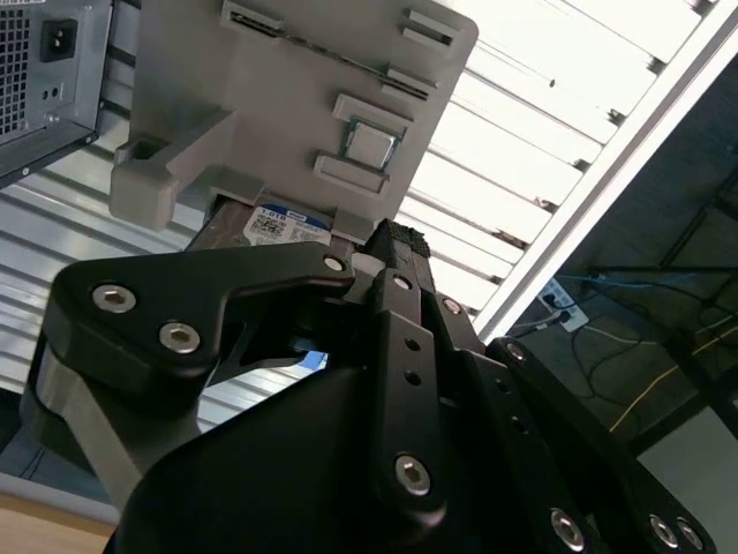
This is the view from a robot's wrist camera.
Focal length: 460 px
- Less than 63cm between the lens and the disk at (x=278, y=223)? Reply YES or NO.
- YES
- Depth of the holder at (x=290, y=94) from the viewer? No need to be exact.
- 33cm
- Tell me the distance from the viewpoint to point (x=111, y=230). No need to be exact.
- 40cm
- distance from camera to point (x=562, y=353)? No need to be exact.
- 154cm
- Does point (x=635, y=326) lie beyond 200cm of the camera? Reply YES or NO.
- NO
- Depth estimate for point (x=209, y=149), please. No need to be exact.
- 31cm
- Is point (x=723, y=284) more than 300cm from where the picture was taken? Reply YES or NO.
- NO
- Please compare point (x=224, y=282) and point (x=221, y=34) and say which is nearer to the camera.
- point (x=224, y=282)
